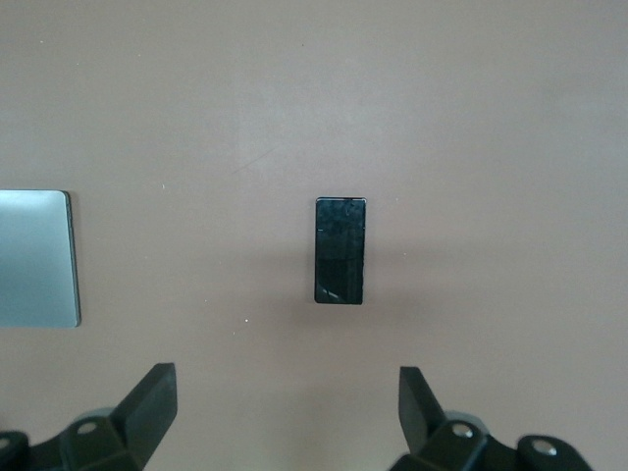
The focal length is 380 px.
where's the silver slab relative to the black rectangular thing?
to the left of it
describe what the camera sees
A black phone and part of a silver laptop-like slab lie on a plain beige surface, with two black gripper fingers at the bottom edge.
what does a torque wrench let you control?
how tight a bolt gets
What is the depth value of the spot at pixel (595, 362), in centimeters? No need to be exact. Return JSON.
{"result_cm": 57}
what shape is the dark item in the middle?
thin upright rectangle
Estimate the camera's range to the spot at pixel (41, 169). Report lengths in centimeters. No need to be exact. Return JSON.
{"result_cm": 56}
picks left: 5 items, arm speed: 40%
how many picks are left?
There are 5 items left to pick.
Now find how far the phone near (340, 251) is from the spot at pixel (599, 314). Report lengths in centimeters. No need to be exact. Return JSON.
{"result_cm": 40}
